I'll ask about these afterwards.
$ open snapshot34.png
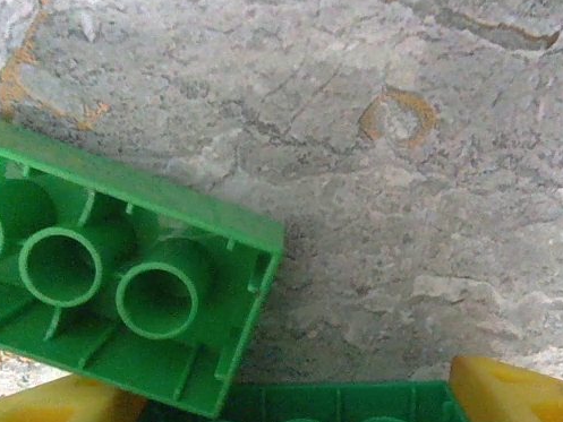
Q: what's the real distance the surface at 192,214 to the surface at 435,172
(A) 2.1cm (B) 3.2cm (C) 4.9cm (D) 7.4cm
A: C
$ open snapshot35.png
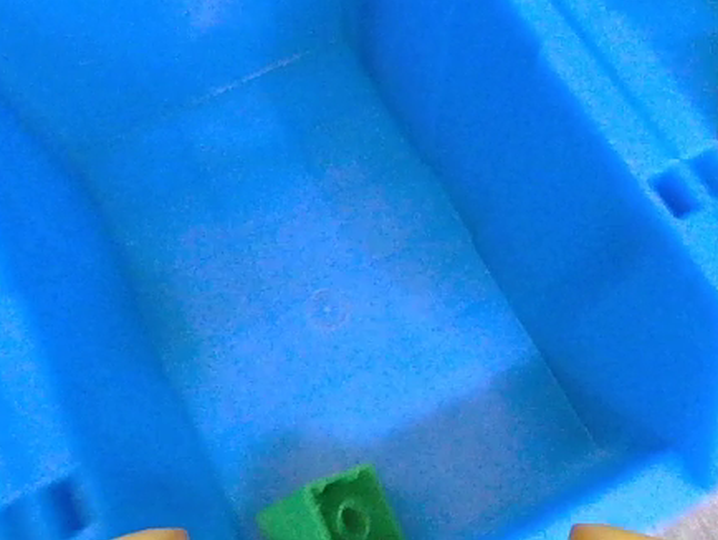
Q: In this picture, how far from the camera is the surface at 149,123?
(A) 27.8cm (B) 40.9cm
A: A
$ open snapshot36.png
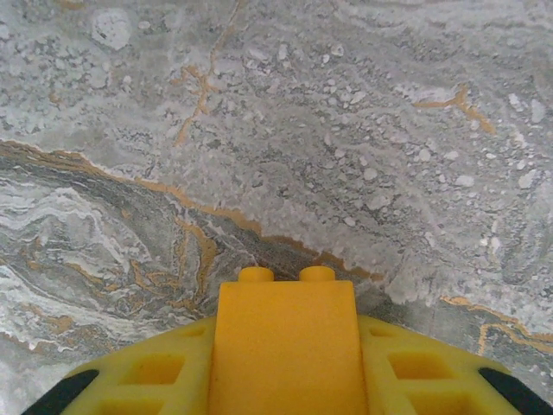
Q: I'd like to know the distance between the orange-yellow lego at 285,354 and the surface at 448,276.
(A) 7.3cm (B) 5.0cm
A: B
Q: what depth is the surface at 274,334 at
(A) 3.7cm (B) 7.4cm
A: B
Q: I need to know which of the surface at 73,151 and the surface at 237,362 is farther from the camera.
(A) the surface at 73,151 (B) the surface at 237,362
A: A
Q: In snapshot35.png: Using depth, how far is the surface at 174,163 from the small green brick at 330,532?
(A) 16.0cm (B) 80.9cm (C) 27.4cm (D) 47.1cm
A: A
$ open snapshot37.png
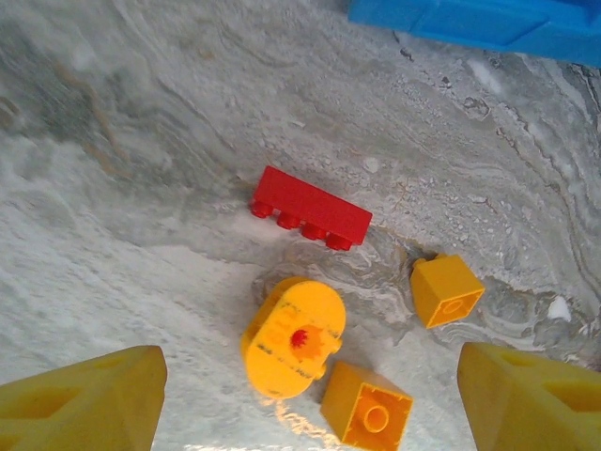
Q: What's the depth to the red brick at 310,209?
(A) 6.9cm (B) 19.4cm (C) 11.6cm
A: B
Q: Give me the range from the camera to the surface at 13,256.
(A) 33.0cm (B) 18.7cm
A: B
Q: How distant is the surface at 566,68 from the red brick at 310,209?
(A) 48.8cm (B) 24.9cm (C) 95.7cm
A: B
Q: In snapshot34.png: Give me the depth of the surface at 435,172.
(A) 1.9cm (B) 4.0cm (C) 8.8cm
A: C
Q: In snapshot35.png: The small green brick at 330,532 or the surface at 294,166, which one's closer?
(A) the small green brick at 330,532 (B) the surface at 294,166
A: A
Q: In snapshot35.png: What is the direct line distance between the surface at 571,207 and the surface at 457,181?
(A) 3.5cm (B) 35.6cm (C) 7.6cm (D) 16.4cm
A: C
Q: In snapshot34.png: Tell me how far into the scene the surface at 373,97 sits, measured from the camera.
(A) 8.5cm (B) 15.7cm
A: A
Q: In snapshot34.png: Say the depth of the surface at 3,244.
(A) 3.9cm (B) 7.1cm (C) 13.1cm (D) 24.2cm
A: B
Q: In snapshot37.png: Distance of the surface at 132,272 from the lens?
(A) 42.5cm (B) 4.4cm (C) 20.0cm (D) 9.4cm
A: C
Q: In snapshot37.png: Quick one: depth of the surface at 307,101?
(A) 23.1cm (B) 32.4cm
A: A
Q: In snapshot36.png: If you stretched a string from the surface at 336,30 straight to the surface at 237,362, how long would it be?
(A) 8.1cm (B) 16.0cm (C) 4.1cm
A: A
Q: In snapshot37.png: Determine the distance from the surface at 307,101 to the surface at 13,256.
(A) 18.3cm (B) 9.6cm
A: A
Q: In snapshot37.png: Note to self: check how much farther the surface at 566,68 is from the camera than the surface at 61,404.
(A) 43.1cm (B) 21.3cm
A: B
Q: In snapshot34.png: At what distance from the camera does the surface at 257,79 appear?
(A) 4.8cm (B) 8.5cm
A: B
